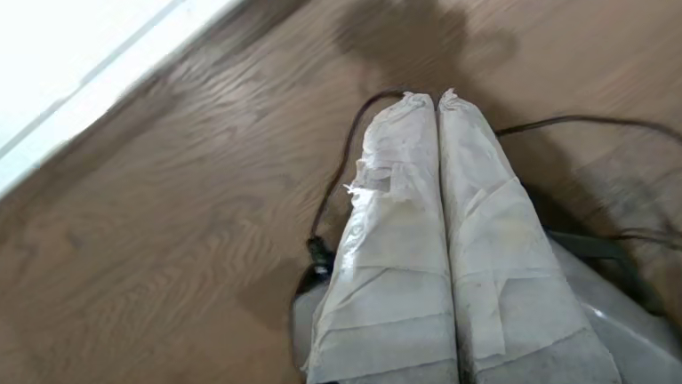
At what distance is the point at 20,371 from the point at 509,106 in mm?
1183

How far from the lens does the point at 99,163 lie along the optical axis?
1.074 metres

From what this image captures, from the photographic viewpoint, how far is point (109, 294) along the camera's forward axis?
1.206 meters

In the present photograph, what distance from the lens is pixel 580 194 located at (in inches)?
38.71

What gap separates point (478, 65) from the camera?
2.963ft

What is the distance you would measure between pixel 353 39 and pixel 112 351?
846 millimetres

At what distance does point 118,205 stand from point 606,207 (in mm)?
890

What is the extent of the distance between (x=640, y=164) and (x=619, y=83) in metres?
0.153

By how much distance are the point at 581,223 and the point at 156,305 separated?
2.745ft

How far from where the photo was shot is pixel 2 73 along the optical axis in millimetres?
359

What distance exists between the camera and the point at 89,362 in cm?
129.8

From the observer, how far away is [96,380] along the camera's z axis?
52.04 inches

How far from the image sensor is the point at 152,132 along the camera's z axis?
1.033m

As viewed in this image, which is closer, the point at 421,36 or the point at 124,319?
the point at 421,36

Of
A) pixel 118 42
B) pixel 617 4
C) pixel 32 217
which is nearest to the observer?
pixel 118 42

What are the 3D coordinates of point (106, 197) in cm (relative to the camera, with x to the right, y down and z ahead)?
(-43.2, 0.8, 110.4)

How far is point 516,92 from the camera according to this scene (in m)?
0.915

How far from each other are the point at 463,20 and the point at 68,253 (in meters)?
0.874

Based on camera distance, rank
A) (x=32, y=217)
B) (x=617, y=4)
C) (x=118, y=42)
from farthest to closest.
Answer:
1. (x=32, y=217)
2. (x=617, y=4)
3. (x=118, y=42)

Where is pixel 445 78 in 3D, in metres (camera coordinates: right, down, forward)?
(0.172, -0.185, 0.914)

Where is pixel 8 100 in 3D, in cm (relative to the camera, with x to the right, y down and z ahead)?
(-20.5, -5.8, 36.7)

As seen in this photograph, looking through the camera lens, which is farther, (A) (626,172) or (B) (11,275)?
(B) (11,275)

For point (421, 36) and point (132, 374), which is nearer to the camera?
point (421, 36)
